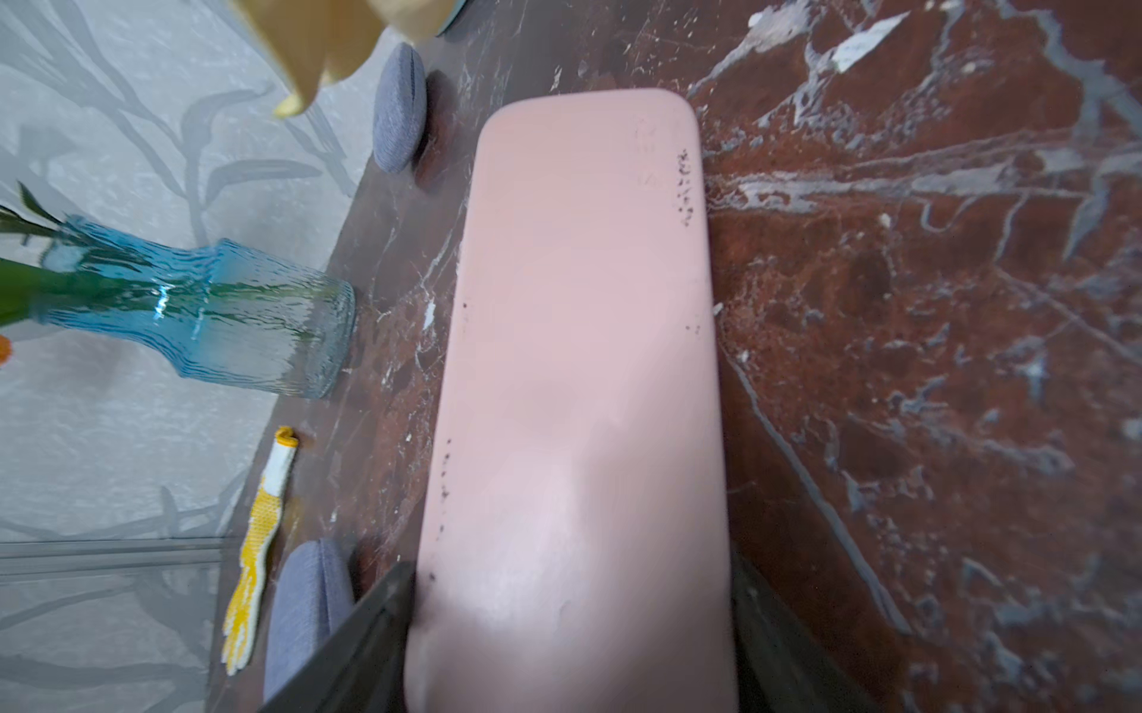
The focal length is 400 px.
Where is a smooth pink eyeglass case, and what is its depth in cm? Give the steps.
Location: (580, 370)
Edge pixels: (440, 401), (719, 401)
Size in the image = 719 - 440 = 279 px
Physical size ≈ 6.6 cm
Distance = focal length × physical size / size in the image = 400 × 6.6 / 279 = 9.5 cm
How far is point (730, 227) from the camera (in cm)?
12.8
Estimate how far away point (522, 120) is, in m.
0.121
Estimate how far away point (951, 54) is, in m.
0.096
